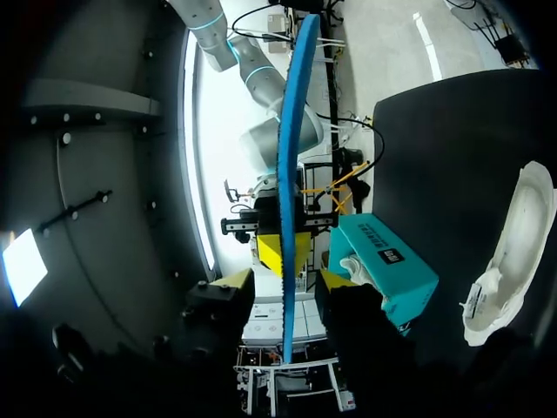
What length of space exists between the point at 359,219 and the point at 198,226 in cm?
288.9

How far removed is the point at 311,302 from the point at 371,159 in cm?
269.5

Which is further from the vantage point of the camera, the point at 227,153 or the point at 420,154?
the point at 227,153

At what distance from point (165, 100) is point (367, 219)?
3.315 m

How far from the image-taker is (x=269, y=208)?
0.239 metres

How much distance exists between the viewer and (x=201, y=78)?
2.445 metres

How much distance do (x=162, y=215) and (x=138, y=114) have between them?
1.833 metres

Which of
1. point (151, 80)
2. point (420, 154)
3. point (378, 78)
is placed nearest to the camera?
point (420, 154)

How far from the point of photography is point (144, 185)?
94.39 inches

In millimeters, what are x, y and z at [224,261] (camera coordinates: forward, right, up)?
(3682, -1297, -1271)

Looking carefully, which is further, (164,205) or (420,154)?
(164,205)

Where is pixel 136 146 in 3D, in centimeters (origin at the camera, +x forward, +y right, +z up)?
(209.7, -236.4, 89.5)

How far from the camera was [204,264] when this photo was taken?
10.228 ft

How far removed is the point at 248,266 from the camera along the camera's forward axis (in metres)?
3.723

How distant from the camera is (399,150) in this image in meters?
0.427

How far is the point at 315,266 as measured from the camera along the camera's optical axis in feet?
12.428

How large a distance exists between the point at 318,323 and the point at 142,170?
390.3cm

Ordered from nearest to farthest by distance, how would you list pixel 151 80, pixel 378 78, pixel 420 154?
pixel 420 154 → pixel 378 78 → pixel 151 80

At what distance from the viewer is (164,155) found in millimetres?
2525

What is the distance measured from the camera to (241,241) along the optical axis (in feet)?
8.520

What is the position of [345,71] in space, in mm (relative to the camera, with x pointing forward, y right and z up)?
(2144, 910, 1985)

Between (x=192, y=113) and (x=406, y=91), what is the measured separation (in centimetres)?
309.6

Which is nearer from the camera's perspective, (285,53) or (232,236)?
(285,53)
